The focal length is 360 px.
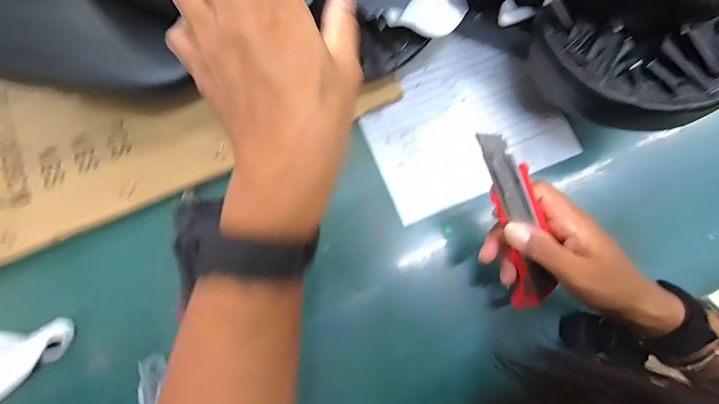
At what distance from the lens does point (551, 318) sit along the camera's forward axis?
35.3 cm

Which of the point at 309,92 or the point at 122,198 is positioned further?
the point at 122,198

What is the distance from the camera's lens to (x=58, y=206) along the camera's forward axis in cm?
36.4

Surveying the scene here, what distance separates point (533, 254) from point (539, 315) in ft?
0.419

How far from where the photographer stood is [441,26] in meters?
0.317

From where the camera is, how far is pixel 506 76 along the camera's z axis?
0.392 metres

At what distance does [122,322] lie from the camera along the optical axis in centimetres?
40.4

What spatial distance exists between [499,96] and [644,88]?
135 mm

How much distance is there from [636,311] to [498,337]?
0.127 metres

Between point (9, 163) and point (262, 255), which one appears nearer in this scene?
point (262, 255)

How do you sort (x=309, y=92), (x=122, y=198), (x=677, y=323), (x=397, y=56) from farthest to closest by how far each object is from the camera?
(x=122, y=198)
(x=397, y=56)
(x=677, y=323)
(x=309, y=92)

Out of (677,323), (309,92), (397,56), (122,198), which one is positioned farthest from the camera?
(122,198)

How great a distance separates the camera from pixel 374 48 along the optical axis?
0.329 metres

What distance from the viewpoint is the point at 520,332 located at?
355 millimetres

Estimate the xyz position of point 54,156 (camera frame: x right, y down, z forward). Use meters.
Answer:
(-0.303, -0.046, 0.371)

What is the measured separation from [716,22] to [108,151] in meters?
0.569

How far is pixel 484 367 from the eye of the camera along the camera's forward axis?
34.9cm

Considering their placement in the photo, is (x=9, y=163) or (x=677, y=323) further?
(x=9, y=163)

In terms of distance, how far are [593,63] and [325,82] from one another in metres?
0.247

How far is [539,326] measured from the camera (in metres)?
0.352

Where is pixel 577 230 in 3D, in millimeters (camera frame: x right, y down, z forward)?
(159, 20, 260)

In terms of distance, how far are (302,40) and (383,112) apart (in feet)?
0.787

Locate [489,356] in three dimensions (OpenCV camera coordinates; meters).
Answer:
(0.127, 0.148, 0.353)
